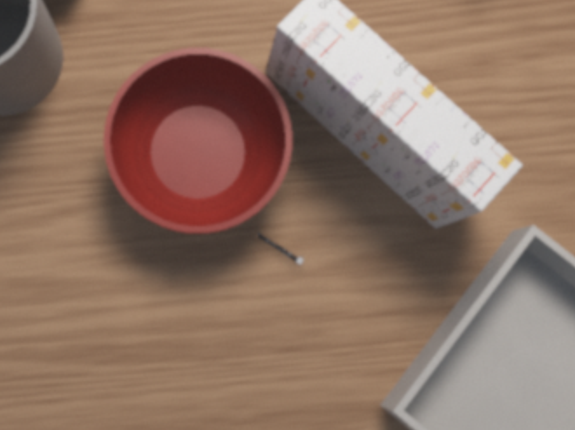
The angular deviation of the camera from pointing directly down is 8 degrees.
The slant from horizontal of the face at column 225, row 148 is 0 degrees.
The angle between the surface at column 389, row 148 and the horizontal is 90 degrees.
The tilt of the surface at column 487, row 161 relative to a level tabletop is 0 degrees.
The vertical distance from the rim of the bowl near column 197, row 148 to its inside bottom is 4.6 cm.
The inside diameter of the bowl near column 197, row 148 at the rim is 10.4 cm.
